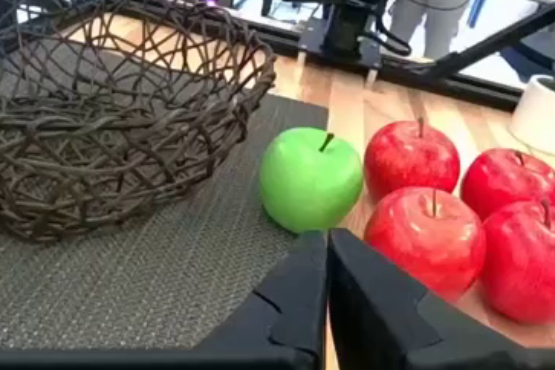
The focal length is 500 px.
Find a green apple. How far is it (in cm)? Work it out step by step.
Location: (312, 162)
Edges: (260, 180), (361, 180)
Size in pixels = 361 − 260 = 101 px
Physical size ≈ 7.4 cm
Depth = focal length × physical size ÷ size in pixels = 500 × 7.4 ÷ 101 = 36.6 cm
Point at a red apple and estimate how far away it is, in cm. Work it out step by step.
Location: (424, 231)
Edges: (383, 199), (479, 270)
Size in pixels = √((479 − 383)² + (270 − 199)²) = 119 px
Physical size ≈ 7.4 cm
Depth = focal length × physical size ÷ size in pixels = 500 × 7.4 ÷ 119 = 31.1 cm
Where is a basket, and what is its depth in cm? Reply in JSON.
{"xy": [37, 94], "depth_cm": 46.8}
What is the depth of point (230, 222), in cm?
37.6
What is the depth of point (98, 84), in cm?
49.3
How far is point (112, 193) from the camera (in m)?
0.277
